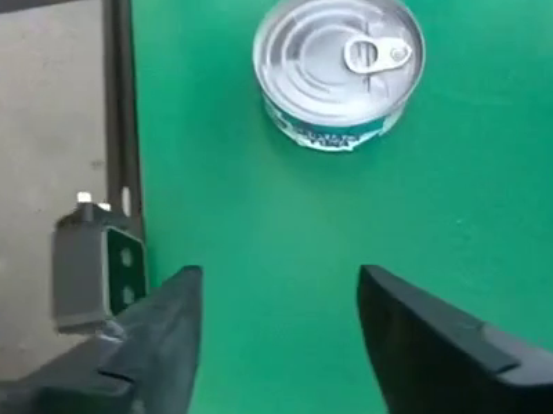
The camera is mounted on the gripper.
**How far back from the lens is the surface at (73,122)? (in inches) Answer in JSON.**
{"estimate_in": 48.2}

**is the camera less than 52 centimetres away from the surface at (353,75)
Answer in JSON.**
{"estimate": true}

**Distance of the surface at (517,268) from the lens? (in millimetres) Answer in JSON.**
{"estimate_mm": 237}

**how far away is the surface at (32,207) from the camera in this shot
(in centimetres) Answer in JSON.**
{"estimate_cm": 115.4}

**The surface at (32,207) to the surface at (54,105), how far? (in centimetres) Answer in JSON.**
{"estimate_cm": 30.5}

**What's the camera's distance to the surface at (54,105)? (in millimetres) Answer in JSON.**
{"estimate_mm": 1246}

